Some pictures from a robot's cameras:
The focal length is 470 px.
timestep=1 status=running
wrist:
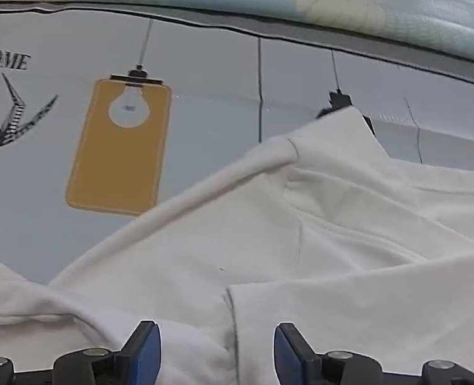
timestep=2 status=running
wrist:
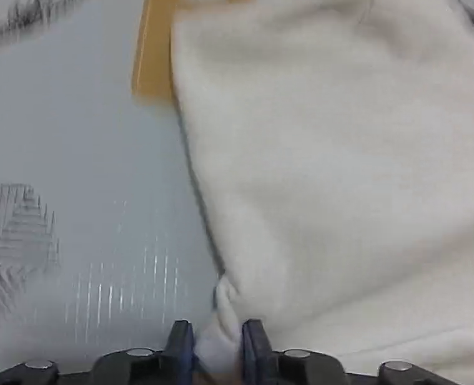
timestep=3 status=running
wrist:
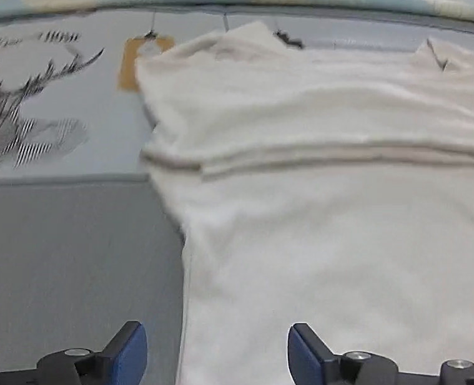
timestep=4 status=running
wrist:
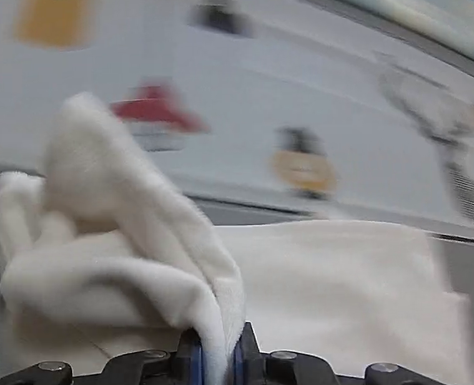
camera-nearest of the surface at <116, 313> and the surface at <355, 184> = surface at <116, 313>
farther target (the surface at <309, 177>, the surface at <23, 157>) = surface at <309, 177>
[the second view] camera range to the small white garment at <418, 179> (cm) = 19.4
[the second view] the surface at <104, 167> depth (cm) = 18.7
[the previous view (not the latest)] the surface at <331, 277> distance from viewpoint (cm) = 34.4
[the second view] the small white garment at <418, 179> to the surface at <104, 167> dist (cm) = 13.6
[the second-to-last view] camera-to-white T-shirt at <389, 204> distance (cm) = 39.7
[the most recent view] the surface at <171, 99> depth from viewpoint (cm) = 38.4
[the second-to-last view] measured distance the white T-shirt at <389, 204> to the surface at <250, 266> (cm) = 14.3
